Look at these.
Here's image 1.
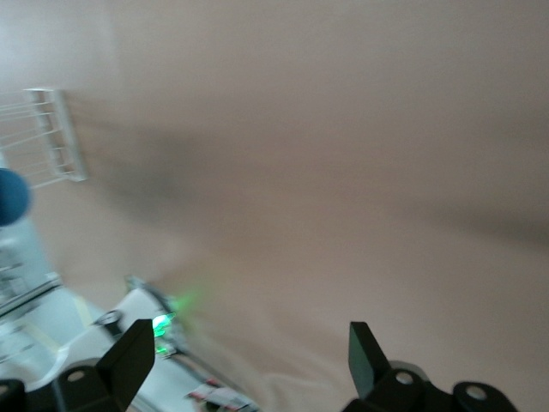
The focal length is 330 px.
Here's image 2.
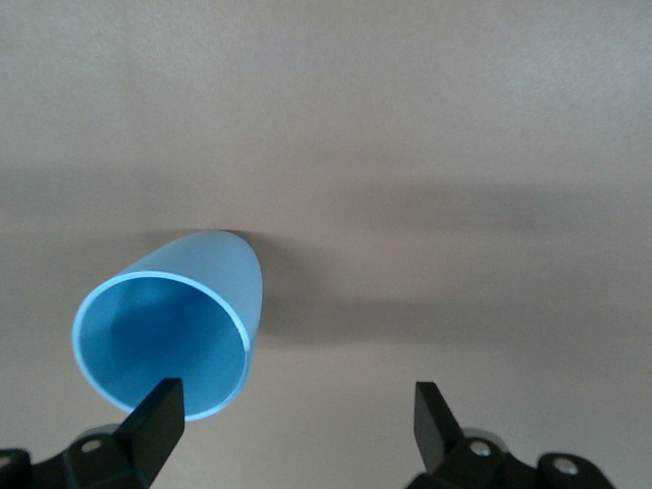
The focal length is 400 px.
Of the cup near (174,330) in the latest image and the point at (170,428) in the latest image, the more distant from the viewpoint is the cup near (174,330) in the latest image.
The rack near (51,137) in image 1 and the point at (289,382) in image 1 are 86.9 cm apart.
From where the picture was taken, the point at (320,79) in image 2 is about 23.6 cm away.
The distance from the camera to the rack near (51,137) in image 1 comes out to 88.6 cm.
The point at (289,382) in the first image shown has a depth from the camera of 72.9 cm.
